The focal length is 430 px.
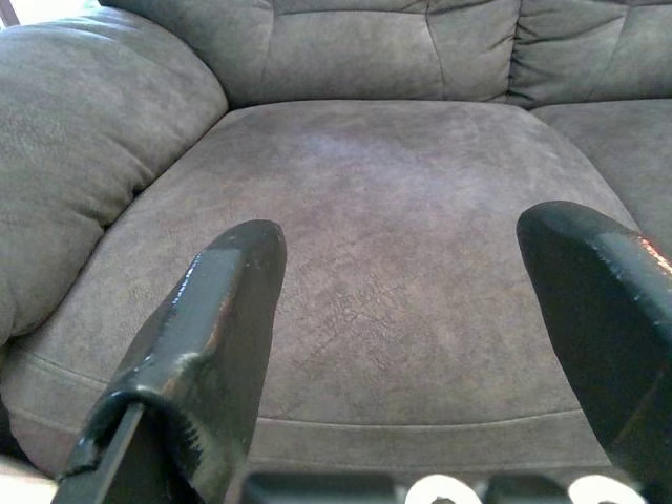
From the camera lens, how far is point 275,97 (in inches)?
25.54

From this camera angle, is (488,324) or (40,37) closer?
(488,324)

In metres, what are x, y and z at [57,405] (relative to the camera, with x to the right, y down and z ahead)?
(-0.196, 0.115, 0.296)

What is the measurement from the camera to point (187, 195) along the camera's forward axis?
39.8 cm

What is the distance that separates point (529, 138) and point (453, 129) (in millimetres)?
87

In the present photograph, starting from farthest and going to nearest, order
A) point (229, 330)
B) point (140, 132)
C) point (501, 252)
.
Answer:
point (140, 132)
point (501, 252)
point (229, 330)

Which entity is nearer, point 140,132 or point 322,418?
point 322,418

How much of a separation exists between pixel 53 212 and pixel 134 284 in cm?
8.1

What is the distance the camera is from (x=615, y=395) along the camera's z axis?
67 millimetres

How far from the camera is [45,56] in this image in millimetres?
416

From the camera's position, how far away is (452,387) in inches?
11.00

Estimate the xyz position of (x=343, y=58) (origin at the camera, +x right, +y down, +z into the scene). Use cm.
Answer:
(1.1, -26.8, 61.9)

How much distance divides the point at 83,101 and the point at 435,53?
0.468 meters

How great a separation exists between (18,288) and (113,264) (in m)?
0.067

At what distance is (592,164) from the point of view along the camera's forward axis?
45.9cm

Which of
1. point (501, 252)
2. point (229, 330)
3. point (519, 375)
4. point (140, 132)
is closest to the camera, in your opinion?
point (229, 330)

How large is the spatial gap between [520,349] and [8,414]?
0.364 m

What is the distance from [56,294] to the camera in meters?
0.311

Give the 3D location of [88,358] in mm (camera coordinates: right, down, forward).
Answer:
(-174, 82, 296)

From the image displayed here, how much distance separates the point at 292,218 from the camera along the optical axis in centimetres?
35.5

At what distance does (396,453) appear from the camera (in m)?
0.291

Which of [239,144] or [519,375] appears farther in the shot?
[239,144]

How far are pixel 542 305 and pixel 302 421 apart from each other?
233 mm
